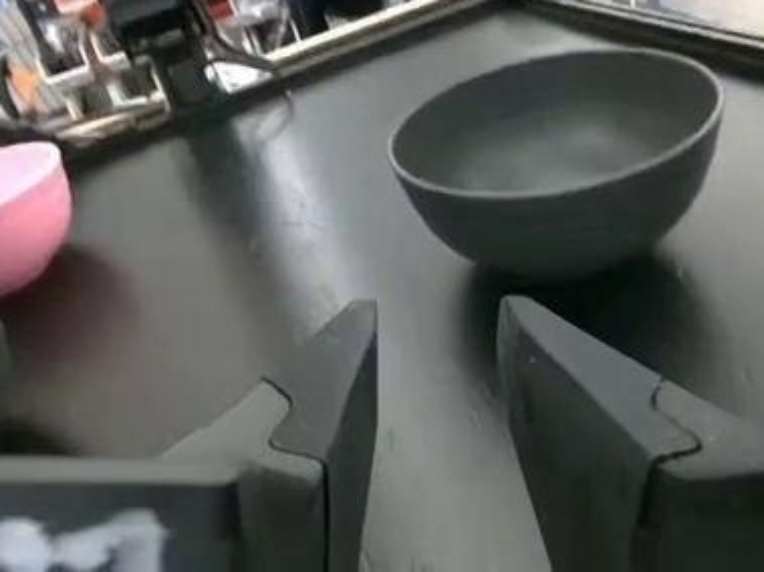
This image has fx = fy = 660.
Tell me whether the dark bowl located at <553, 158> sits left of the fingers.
no
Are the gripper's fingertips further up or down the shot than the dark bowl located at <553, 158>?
down
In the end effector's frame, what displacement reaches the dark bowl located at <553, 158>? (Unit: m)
right 0.089 m, down 0.044 m, forward 0.254 m
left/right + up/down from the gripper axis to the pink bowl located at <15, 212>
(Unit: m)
left 0.246 m, down 0.095 m
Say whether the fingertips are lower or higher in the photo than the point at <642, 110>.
lower
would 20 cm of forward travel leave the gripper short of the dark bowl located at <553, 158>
yes
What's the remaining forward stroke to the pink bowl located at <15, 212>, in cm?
30.4 cm
